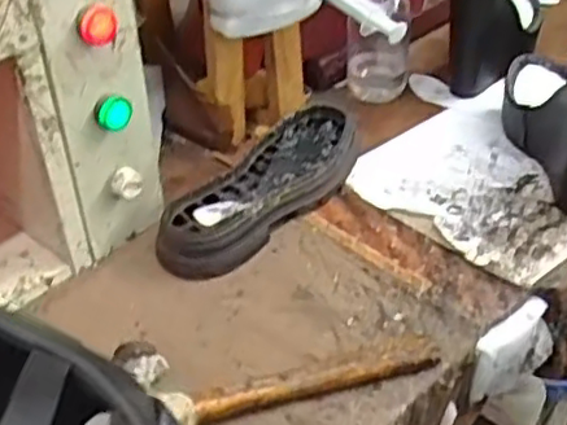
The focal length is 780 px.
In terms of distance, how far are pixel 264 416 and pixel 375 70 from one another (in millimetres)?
462

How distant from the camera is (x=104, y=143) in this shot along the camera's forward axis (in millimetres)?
662

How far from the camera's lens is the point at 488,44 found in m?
0.891

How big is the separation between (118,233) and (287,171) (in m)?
0.174

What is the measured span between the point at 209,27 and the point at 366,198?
0.223 metres

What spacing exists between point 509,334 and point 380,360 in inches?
4.66

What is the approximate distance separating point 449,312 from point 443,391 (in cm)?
7.3

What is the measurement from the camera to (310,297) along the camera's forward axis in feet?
2.156

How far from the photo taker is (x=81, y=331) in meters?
0.636

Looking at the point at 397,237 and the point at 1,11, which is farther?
the point at 397,237

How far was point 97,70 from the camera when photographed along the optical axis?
620 mm

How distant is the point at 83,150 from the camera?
645mm

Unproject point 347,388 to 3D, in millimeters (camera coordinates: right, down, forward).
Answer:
(47, 129, 572)

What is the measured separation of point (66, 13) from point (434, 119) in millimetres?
427

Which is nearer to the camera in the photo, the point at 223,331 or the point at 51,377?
the point at 51,377

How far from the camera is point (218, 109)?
2.630ft

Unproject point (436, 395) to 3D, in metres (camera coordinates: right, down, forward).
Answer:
(0.116, 0.139, 0.592)

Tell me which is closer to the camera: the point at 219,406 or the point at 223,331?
the point at 219,406

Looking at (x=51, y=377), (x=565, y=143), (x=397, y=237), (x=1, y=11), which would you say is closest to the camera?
(x=51, y=377)

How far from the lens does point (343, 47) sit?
86.9 cm

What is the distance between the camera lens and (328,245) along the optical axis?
0.706 m

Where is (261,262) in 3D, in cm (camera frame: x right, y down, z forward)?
(-2.0, 4.5, 69.9)

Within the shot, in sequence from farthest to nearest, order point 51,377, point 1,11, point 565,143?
point 565,143 > point 1,11 > point 51,377
